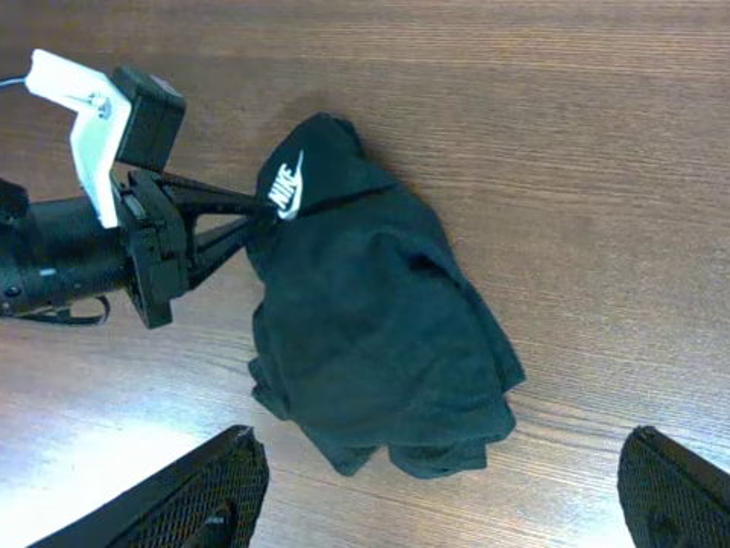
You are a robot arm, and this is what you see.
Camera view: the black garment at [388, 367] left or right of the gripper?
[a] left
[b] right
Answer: [a] left
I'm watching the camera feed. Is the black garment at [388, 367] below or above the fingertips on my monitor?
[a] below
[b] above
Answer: [b] above
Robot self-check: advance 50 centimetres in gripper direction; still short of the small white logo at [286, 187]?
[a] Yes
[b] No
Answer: [b] No
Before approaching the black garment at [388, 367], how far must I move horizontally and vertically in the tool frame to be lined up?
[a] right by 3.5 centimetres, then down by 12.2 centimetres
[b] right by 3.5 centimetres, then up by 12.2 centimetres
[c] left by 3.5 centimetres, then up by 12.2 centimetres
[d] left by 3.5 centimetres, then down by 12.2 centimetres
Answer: [d] left by 3.5 centimetres, then down by 12.2 centimetres
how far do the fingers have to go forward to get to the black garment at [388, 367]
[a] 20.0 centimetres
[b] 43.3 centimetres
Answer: [a] 20.0 centimetres
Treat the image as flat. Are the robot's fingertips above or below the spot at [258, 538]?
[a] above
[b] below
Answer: [a] above
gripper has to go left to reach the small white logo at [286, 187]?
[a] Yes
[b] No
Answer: [a] Yes
